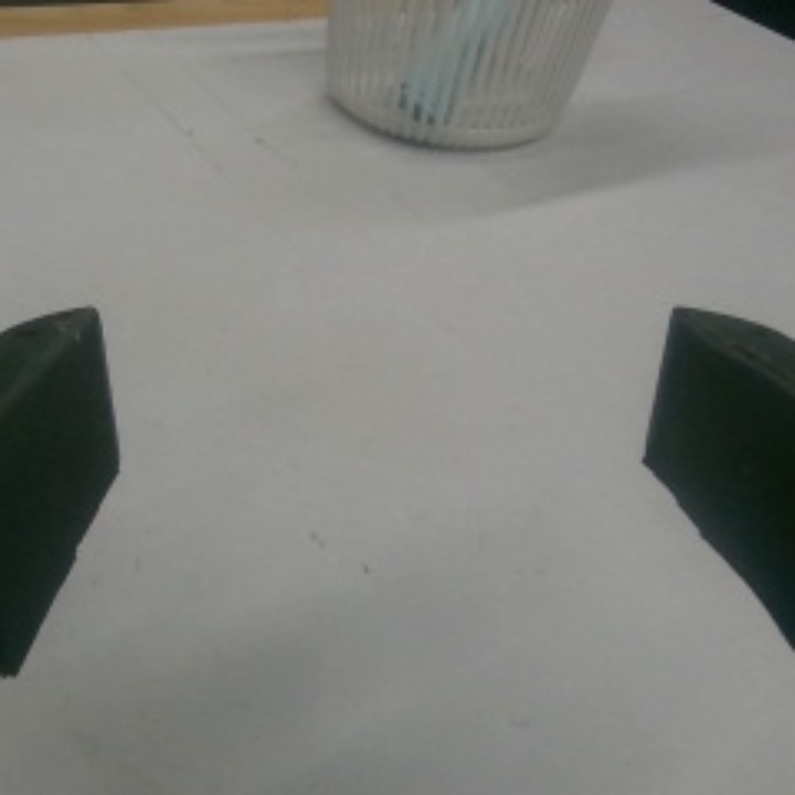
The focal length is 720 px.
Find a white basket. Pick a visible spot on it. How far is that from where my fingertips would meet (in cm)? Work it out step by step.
Where the fingertips would meet: pixel (380, 366), depth ≈ 10.8 cm
White basket: pixel (452, 71), depth ≈ 31.0 cm
Ahead = object depth - fingertip depth = 31.0 - 10.8 = 20.2 cm
Right of the fingertips ≈ 4.0 cm
Down from the fingertips ≈ -13.7 cm
Total distance = √(ahead² + right² + down²) = √(20.2² + 4.0² + (-13.7)²) = 24.7 cm
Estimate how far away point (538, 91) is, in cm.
33.4
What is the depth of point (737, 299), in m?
0.290
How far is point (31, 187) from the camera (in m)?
0.266
